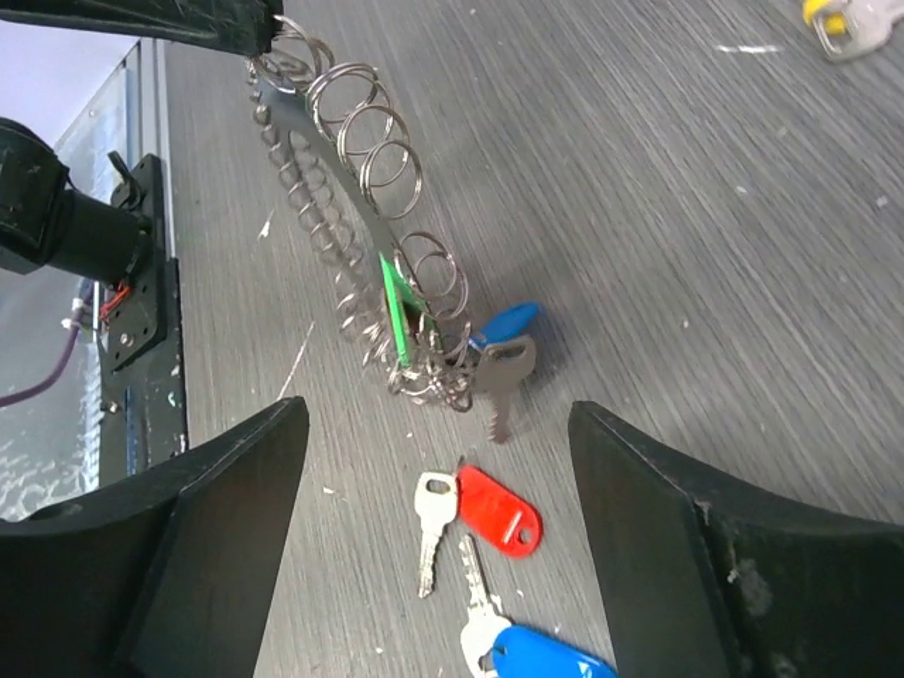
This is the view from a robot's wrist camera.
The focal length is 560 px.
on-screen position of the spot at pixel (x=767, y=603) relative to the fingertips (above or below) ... below
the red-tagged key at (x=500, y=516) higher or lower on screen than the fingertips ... lower
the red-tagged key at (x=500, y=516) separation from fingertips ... 0.093 meters
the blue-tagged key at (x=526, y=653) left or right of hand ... right
